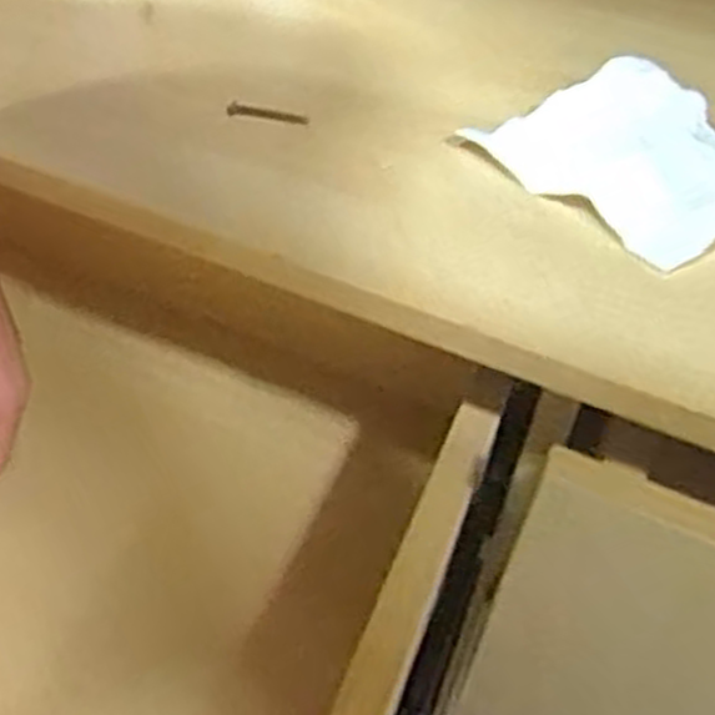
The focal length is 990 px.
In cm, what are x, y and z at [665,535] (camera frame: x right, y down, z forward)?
(10.1, 5.7, 37.2)

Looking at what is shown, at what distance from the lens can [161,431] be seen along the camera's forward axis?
523 millimetres

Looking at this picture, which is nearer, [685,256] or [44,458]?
[685,256]

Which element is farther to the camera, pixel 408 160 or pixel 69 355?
pixel 69 355

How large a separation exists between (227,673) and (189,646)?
21 millimetres

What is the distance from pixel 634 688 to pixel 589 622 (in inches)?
1.29

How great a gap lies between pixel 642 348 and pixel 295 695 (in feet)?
0.628

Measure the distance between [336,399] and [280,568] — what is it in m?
0.101

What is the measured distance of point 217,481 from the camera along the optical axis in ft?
1.663

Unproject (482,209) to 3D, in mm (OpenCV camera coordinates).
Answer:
(55, -68, 455)

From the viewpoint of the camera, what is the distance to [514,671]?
0.442 metres

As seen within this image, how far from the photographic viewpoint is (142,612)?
452mm

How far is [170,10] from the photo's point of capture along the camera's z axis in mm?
565

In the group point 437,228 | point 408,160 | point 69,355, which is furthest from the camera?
point 69,355

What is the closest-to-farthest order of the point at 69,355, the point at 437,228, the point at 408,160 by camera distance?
1. the point at 437,228
2. the point at 408,160
3. the point at 69,355

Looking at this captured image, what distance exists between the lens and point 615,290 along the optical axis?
42.7cm

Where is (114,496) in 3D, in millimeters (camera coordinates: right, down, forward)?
(-120, 66, 494)

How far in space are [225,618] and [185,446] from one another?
99mm

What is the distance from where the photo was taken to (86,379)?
1.753ft

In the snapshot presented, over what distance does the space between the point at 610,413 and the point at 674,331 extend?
48 millimetres

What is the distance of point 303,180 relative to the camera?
1.475 feet

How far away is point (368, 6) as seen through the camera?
2.039 feet
